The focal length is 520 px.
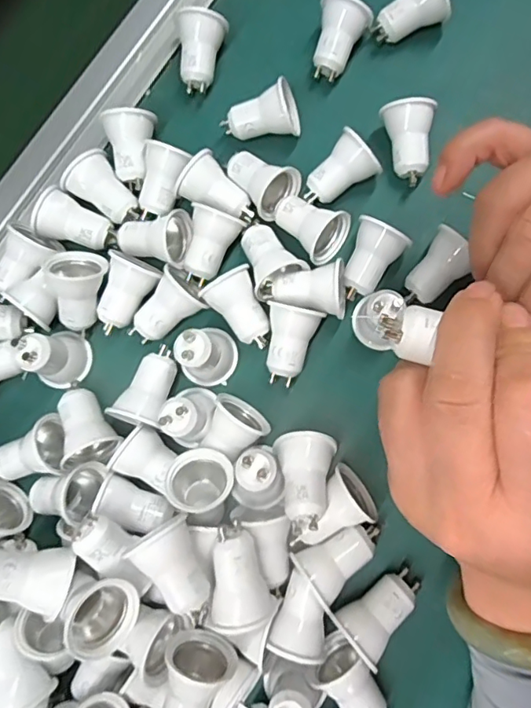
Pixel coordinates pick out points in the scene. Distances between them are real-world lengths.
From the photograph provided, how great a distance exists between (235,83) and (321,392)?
21.1 centimetres

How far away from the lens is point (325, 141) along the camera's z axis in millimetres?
324

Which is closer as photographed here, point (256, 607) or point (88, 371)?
point (256, 607)

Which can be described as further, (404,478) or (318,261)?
(318,261)

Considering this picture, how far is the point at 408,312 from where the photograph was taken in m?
0.192

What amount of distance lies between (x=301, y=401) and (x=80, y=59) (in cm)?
69.5

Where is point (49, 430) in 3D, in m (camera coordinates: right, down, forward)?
(-0.121, 0.042, 0.317)

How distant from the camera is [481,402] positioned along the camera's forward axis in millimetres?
157

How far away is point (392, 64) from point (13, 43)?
2.042 feet

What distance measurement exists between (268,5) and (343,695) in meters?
0.413

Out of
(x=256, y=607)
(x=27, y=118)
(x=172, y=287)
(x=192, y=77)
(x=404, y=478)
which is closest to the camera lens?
(x=404, y=478)

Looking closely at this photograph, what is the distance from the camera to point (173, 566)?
0.254 meters

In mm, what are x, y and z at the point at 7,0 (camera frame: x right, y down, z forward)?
(-326, -456, 681)

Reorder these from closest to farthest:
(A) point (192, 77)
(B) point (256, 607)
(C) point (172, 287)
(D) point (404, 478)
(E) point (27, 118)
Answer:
(D) point (404, 478)
(B) point (256, 607)
(C) point (172, 287)
(A) point (192, 77)
(E) point (27, 118)

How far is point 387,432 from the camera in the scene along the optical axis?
0.196m

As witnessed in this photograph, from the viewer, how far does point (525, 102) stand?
315 millimetres

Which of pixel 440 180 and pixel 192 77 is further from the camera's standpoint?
pixel 192 77

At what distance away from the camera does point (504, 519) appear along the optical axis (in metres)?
0.157

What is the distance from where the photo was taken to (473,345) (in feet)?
0.540

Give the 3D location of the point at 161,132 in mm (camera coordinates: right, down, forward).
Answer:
(-67, -150, 351)

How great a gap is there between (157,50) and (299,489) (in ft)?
0.973

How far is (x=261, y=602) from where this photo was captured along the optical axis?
263mm

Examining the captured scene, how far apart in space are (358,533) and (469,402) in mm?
140
